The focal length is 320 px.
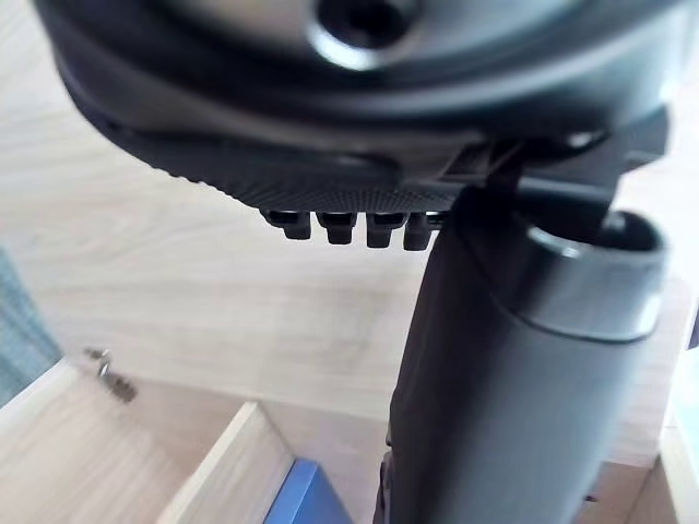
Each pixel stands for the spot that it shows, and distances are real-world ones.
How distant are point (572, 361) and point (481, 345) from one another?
0.012 m

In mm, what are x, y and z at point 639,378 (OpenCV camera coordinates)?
(152, 54, 179)

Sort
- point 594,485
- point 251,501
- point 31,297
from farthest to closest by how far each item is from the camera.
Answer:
point 31,297
point 251,501
point 594,485

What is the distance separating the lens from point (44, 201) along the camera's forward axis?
0.345 m

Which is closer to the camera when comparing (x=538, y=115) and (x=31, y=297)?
(x=538, y=115)

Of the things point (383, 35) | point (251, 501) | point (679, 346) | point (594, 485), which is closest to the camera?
point (383, 35)

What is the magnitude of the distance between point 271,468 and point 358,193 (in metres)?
0.432

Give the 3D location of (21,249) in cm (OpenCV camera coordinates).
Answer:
(-43.9, -4.0, 41.0)

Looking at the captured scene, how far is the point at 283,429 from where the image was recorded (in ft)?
1.148

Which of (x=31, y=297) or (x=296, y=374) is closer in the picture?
(x=296, y=374)

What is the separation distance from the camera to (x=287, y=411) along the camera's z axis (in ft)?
1.079

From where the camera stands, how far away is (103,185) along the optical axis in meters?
0.295

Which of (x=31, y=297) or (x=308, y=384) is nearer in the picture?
(x=308, y=384)

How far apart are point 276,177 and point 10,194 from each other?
1.673 ft

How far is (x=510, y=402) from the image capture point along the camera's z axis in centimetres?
5.1

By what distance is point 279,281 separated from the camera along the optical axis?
0.259 meters

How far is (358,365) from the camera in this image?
0.861ft

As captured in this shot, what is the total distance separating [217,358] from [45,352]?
1.417 ft

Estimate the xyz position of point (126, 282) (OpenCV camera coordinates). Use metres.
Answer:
(-0.251, 0.002, 0.344)

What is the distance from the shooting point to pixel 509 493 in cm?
5.5

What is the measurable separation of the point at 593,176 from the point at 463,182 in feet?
0.062

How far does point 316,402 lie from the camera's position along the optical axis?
305mm

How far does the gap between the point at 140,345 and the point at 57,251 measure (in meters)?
0.143
